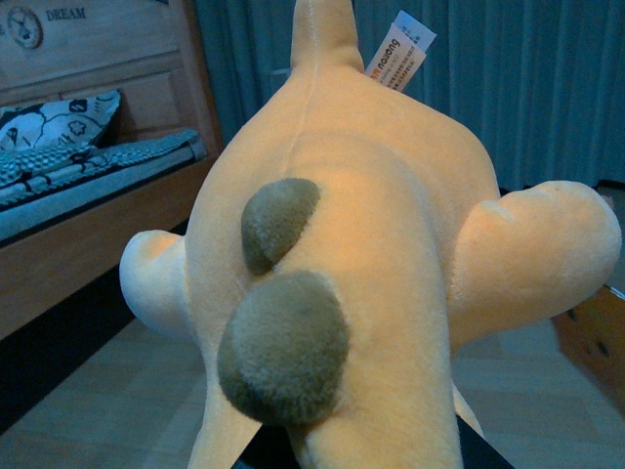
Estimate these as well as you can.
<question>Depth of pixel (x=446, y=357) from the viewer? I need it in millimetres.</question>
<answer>68 mm</answer>
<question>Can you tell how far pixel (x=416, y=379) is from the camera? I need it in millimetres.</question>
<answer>60 mm</answer>
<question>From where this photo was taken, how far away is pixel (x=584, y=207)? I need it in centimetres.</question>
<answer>11.5 cm</answer>
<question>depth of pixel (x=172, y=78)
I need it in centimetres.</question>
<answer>127.9 cm</answer>
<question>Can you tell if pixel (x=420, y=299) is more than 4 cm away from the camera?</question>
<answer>yes</answer>
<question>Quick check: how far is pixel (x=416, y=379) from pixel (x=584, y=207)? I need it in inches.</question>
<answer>3.6 in</answer>
